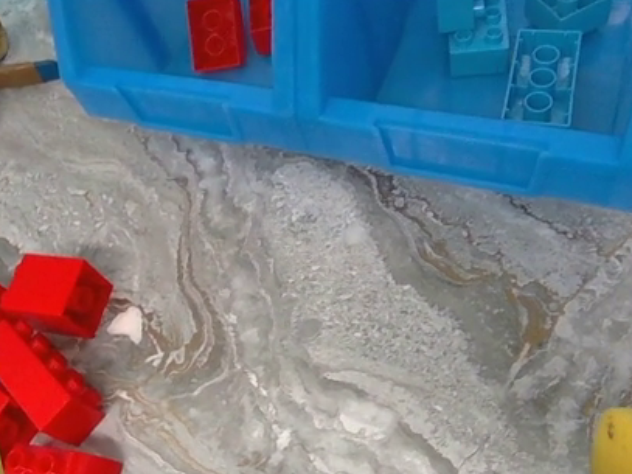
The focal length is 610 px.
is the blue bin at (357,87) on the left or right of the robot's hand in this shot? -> Right
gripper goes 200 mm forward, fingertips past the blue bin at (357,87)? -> No
